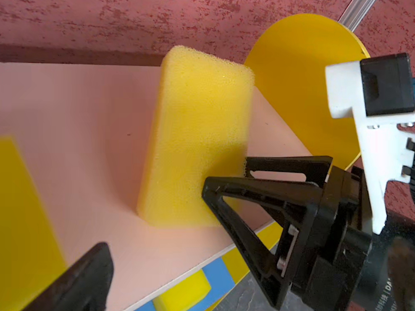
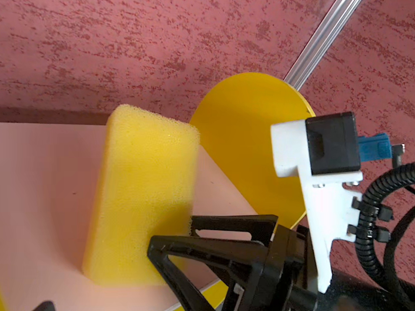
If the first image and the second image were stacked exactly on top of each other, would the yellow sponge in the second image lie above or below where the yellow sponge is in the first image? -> below
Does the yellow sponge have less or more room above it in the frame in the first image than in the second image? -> less
